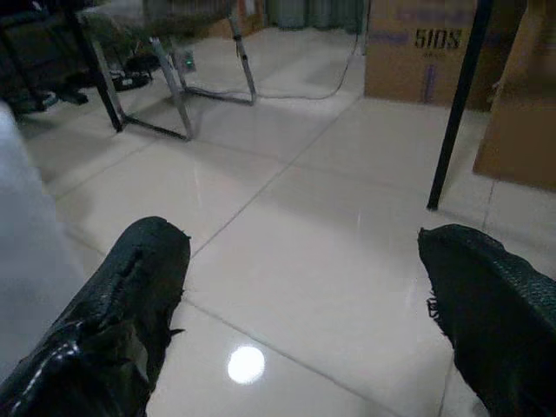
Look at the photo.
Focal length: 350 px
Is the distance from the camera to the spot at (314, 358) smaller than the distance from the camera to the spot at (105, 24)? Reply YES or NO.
YES
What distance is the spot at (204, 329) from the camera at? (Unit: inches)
26.4
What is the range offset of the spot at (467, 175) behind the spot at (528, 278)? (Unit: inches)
35.1
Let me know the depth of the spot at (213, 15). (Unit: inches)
48.0
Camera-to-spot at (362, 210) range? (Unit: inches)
35.0
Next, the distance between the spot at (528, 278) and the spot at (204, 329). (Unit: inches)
26.4
